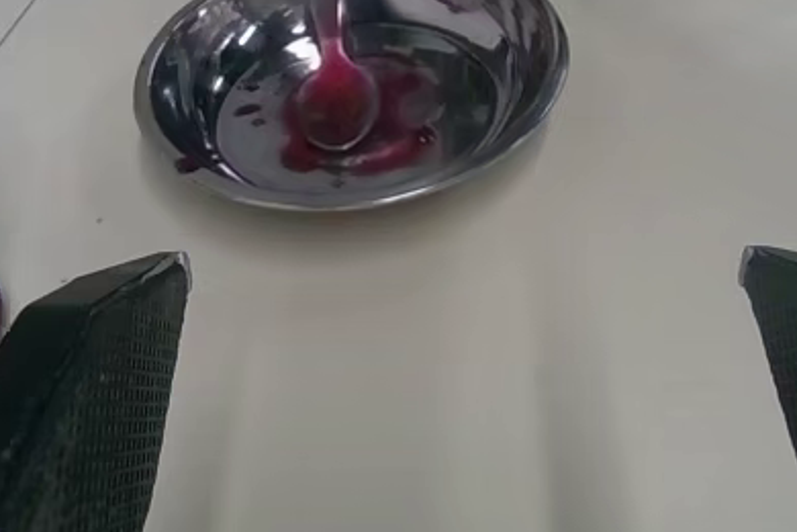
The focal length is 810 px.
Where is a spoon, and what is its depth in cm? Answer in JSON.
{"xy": [336, 99], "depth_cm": 26.5}
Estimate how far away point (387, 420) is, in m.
0.195
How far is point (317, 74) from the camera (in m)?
0.268
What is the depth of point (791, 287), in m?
0.091
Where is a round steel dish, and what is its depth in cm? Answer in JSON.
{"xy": [458, 35], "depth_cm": 28.7}
